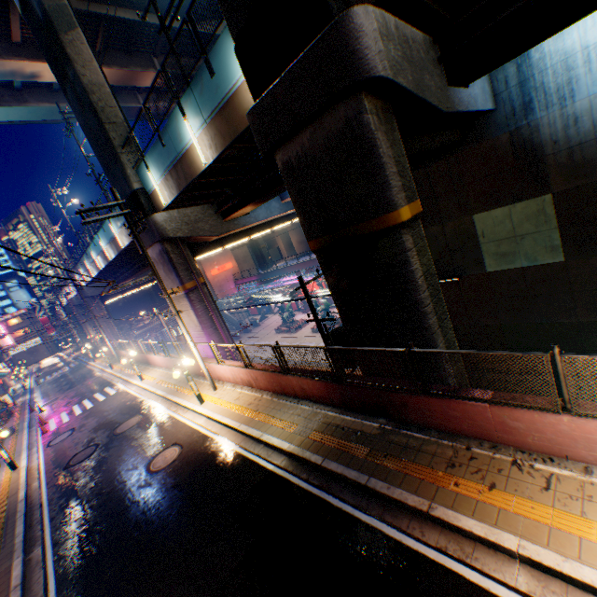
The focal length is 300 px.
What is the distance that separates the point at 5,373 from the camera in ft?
123

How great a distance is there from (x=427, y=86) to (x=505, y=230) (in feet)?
29.9

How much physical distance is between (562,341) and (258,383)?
14.6 m

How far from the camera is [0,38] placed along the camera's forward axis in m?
20.0

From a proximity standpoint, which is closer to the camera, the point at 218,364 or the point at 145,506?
the point at 145,506

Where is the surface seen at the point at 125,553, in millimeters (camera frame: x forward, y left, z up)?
(7574, 4391, -6474)

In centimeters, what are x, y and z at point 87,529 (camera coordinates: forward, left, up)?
(899, 636, -695)

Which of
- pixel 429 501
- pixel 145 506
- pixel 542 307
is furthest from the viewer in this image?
pixel 542 307

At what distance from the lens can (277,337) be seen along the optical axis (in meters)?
38.3

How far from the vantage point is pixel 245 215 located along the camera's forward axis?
68.6 ft

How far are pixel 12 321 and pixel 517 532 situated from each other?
9688cm

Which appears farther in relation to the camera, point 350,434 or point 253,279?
point 253,279

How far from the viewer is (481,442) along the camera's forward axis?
6.35 meters

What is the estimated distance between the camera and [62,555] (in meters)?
8.36

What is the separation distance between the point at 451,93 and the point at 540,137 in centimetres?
583

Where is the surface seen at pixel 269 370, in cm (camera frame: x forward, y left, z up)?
(1134, 112, -275)

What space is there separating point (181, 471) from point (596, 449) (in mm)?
10594

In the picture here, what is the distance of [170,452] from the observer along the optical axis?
11.2m

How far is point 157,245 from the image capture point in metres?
17.4

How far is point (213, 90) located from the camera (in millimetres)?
10352

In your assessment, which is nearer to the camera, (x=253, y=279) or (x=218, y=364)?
(x=218, y=364)

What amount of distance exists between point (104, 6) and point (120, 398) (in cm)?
2772

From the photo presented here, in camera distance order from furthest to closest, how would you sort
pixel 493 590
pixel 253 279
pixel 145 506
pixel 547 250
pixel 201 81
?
1. pixel 253 279
2. pixel 547 250
3. pixel 201 81
4. pixel 145 506
5. pixel 493 590
